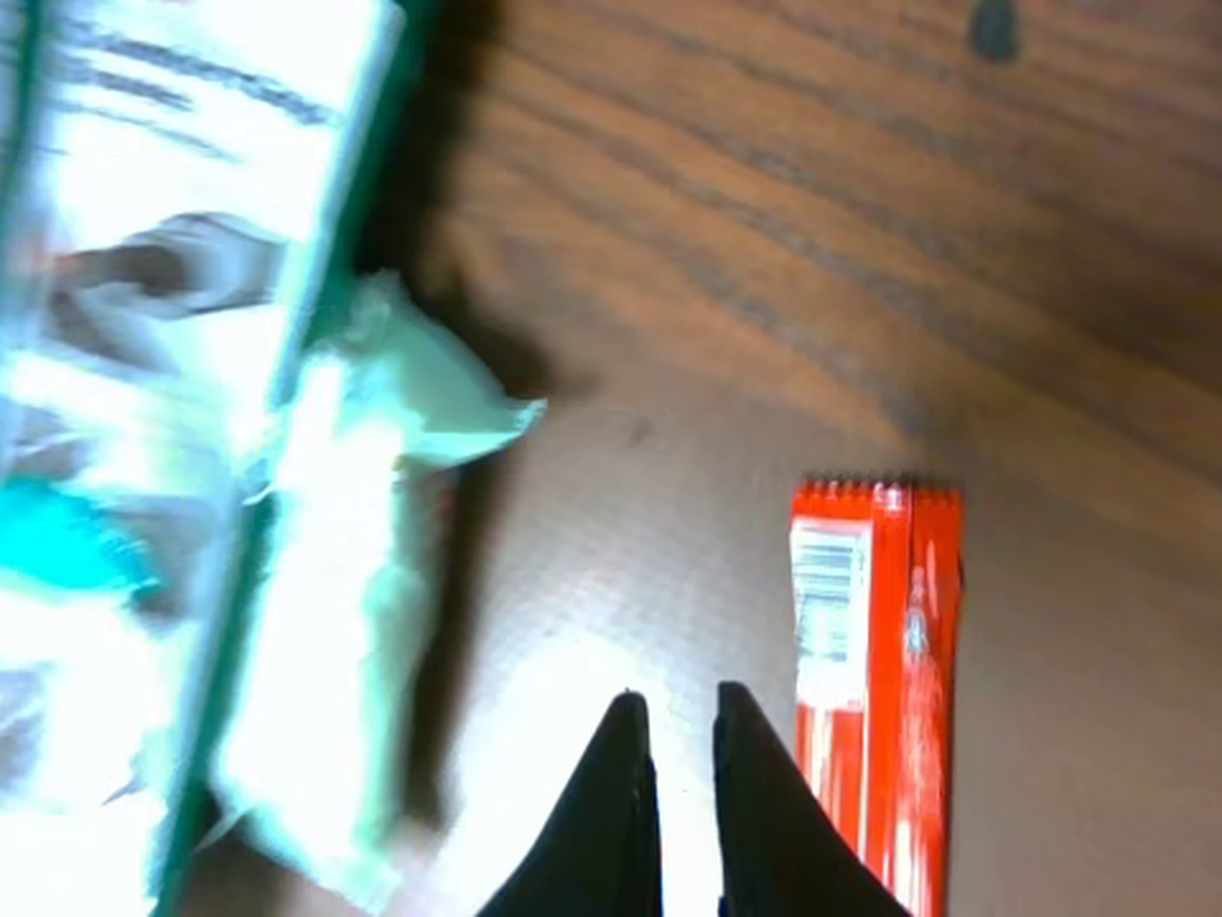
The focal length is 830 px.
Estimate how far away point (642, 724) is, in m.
0.081
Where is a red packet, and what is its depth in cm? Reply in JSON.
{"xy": [877, 533], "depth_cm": 16.4}
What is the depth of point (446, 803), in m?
0.195
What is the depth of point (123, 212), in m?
0.158
